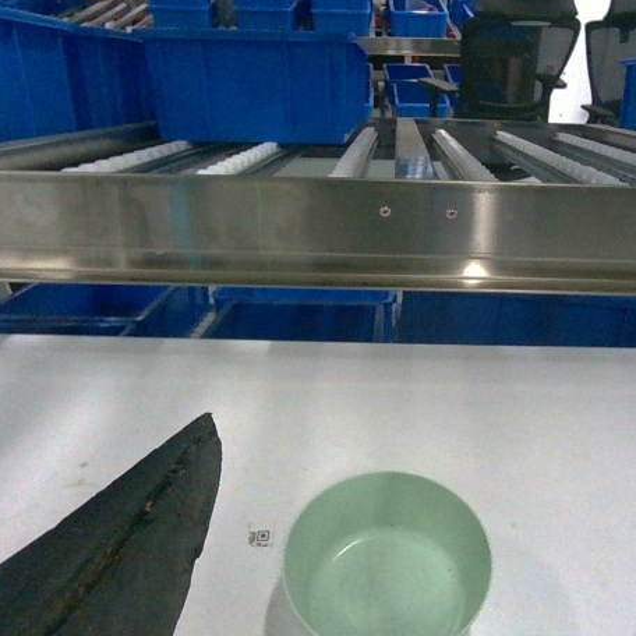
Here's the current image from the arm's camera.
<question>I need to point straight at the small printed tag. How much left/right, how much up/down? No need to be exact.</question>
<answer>Move 105 millimeters to the left and 248 millimeters down.</answer>
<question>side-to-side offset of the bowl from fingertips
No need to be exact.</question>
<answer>Roughly 20 millimeters to the left for the bowl.</answer>
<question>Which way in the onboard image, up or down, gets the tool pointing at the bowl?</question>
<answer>Move down in the image.</answer>
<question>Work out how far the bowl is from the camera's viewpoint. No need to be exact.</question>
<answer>Approximately 362 millimeters.</answer>
